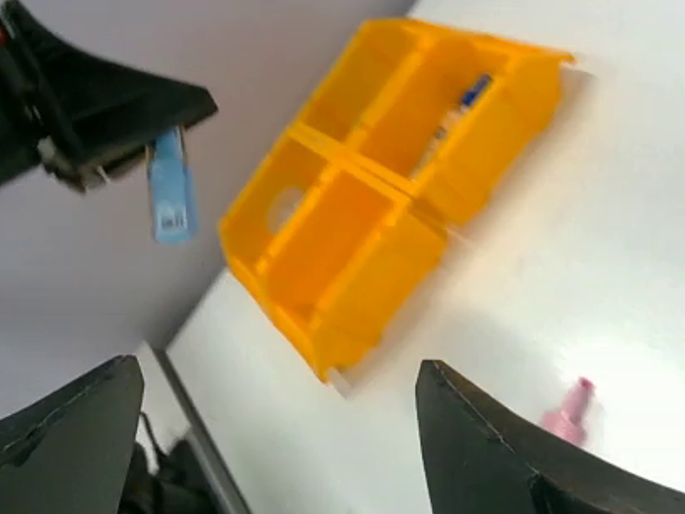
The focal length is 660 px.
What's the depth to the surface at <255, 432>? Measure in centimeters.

around 66.8 cm

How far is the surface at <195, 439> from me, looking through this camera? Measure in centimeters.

around 70.8 cm

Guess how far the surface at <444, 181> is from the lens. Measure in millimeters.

around 565 mm

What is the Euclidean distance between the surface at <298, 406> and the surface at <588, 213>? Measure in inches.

around 12.5 in

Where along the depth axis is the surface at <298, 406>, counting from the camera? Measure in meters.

around 0.643 m

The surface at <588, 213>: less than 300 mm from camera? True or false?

false

